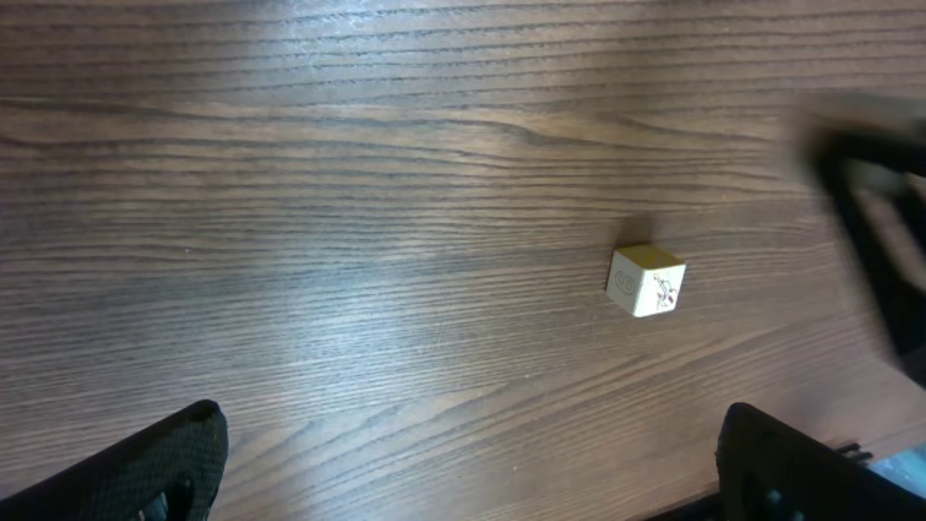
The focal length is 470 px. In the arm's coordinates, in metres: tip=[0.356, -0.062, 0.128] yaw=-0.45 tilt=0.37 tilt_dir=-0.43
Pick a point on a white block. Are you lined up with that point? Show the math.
White block: pixel (647, 269)
Going straight down, the gripper lands at: (351, 212)
Error right in the image ~ 0.150 m
Error up in the image ~ -0.042 m
Image right, in the arm's axes = (cos(yaw), sin(yaw)) = (cos(-0.45), sin(-0.45)) = (0.900, -0.435)
Image up, in the arm's axes = (-sin(yaw), cos(yaw)) = (0.435, 0.900)
Move = error right * image right + error up * image up = 0.150 * (0.900, -0.435) + (-0.042) * (0.435, 0.900) = (0.117, -0.103) m
Target = tip + move = (0.356, -0.062) + (0.117, -0.103) = (0.473, -0.165) m
Distance to move = sqrt(0.117**2 + (-0.103)**2) = 0.156 m
Lined up (within 0.02 m)? 0.156 >= 0.02, so no
